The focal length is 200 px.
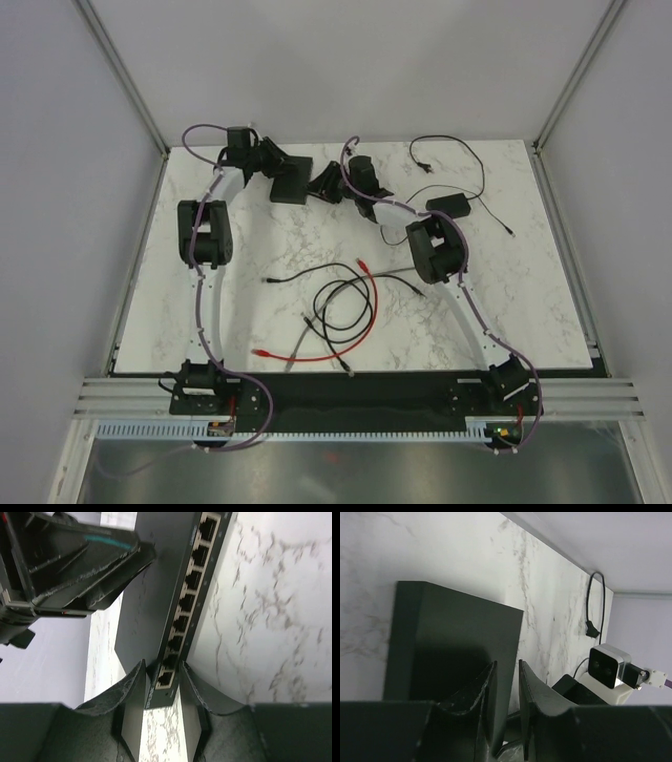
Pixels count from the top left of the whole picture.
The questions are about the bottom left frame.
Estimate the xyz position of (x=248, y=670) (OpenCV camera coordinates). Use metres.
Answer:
(0.043, 0.017, 0.105)

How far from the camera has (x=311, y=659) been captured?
80 mm

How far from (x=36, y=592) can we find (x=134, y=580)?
80 millimetres

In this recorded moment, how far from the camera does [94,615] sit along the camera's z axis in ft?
1.626

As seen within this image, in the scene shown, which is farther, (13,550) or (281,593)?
(13,550)

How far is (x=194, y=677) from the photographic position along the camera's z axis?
0.361 ft

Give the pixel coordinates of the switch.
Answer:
[155, 590]

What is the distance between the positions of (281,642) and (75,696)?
0.674 m

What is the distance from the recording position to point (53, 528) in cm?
14.2

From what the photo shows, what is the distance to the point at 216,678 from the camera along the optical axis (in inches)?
4.94

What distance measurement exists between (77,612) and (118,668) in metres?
0.148

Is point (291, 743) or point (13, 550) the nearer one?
point (291, 743)

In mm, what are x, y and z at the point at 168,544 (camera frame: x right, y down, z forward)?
(2, -62, 134)

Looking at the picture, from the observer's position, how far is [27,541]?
145 mm

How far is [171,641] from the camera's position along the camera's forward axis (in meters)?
0.142

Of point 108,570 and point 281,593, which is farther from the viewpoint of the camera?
point 108,570

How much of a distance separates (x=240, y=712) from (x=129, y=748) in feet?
0.179

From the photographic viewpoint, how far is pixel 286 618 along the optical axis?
0.089 meters

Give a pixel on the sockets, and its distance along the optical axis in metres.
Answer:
(182, 611), 0.135 metres
